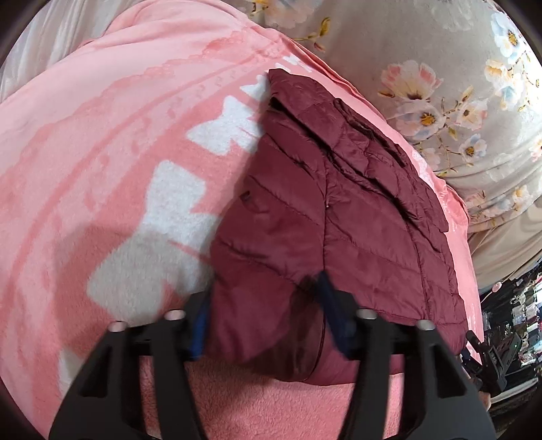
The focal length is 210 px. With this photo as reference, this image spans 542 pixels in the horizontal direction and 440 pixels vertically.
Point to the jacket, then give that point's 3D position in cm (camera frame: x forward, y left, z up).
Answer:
(339,210), at (19.0, -6.5, 0.9)

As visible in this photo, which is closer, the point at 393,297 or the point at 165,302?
the point at 165,302

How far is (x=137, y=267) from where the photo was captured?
0.10 m

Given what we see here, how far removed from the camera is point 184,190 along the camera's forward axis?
14.1 cm

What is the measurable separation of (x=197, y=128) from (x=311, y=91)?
10.17 inches

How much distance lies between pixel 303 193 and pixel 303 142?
85 millimetres

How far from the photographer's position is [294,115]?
9.33 inches

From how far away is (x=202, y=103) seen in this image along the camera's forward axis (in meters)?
0.20

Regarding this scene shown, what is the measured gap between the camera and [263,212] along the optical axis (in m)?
0.14

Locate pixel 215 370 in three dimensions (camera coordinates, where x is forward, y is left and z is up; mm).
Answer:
(89, 30, -83)

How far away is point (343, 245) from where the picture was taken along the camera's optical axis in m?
0.16

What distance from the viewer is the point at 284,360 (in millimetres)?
89

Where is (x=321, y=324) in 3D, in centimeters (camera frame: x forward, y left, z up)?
(10.7, -2.9, -6.1)

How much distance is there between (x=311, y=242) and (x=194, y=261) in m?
0.08

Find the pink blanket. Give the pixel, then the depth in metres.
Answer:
(102,169), 0.111 metres

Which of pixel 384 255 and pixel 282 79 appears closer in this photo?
pixel 384 255

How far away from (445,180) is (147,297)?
110.7 centimetres

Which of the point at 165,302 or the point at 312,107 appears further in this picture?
the point at 312,107

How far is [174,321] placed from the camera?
0.227ft
